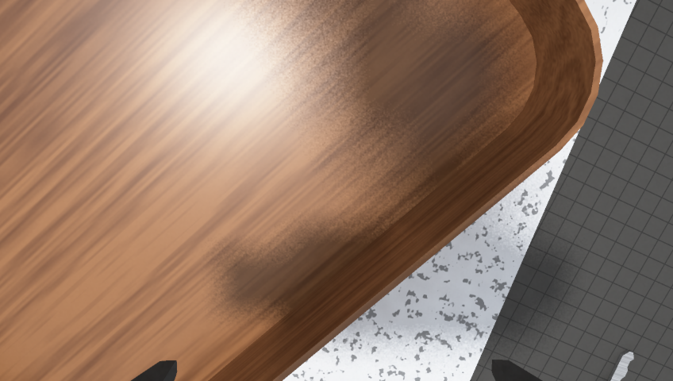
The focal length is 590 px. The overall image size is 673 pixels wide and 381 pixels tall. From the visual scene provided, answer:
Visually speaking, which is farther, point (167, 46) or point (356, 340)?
point (356, 340)

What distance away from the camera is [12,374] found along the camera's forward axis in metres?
0.267

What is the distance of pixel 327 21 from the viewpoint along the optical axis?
24.0 centimetres

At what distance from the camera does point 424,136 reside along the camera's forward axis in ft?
0.824

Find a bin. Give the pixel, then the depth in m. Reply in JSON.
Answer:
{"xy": [255, 167], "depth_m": 0.251}

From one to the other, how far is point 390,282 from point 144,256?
0.115 m

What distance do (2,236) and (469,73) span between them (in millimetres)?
212

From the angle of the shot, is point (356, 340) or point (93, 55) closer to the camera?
point (93, 55)

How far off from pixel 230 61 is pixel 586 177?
163 mm

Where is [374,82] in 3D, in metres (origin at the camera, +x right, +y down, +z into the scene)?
(0.016, -0.045, 0.246)

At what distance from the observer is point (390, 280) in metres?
0.209

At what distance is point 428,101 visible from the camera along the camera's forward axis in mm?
248

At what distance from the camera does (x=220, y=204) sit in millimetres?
254

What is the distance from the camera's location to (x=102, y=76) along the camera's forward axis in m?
0.241

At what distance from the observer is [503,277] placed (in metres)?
0.269

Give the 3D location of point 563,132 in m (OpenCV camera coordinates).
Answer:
(0.078, -0.020, 0.202)

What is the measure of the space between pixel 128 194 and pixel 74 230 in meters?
0.029
